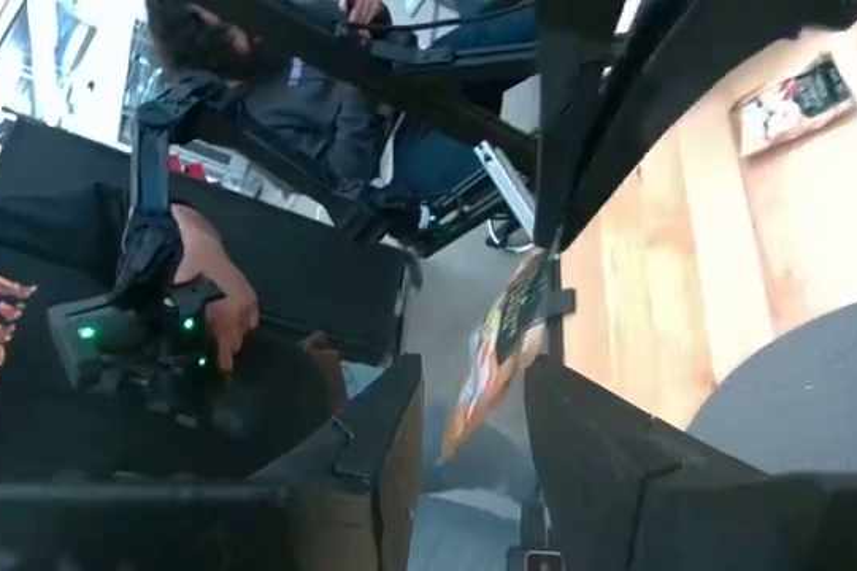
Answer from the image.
How far forward must the end effector still travel before its fingertips draw even with the packet at x=805, y=102?
about 0.310 metres
Lateral offset, tool tip to the packet at x=805, y=102?
right 0.270 metres
Check the wrist cam and decide if the hand goes up or down to aim at the packet at x=805, y=102.
up
